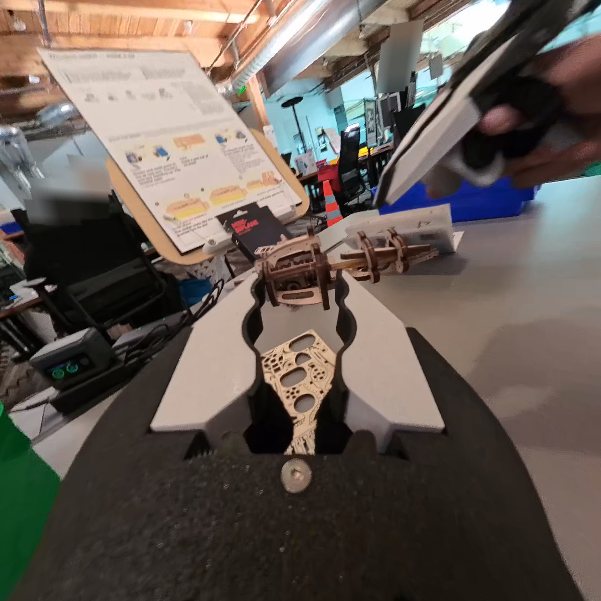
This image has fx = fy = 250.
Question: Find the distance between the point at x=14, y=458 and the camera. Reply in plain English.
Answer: 196 mm or so.

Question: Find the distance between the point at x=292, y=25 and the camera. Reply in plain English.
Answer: 3679 mm or so.

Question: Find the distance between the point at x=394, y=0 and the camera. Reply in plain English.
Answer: 4882 mm or so.

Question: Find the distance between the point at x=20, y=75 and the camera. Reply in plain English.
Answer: 3644 mm or so.

